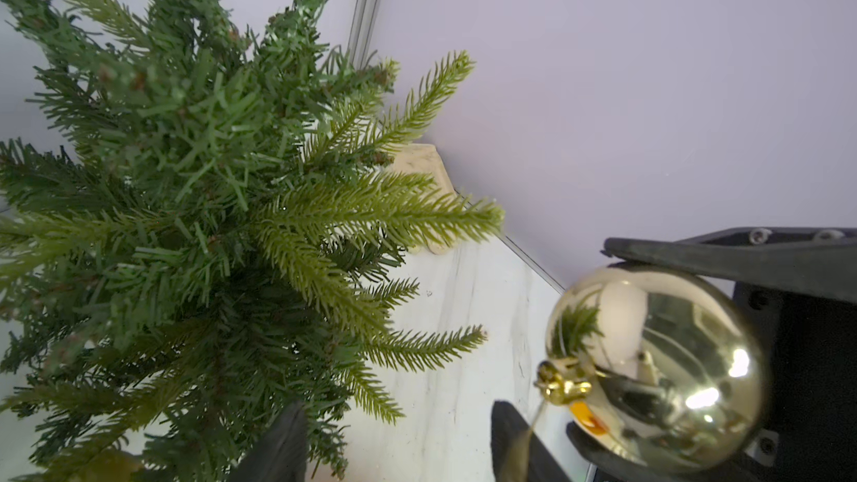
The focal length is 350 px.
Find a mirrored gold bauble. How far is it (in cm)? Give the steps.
Position in the image: (658, 369)
Opposite edges: (595, 440), (720, 291)
Size in the image = √((720 − 595)² + (440 − 291)²) = 194 px
True size ≈ 5.4 cm
Distance from the camera = focal length × true size / size in the image = 350 × 5.4 / 194 = 9.7 cm
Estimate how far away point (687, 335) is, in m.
0.094
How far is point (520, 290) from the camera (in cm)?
60.2
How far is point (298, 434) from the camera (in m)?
0.081
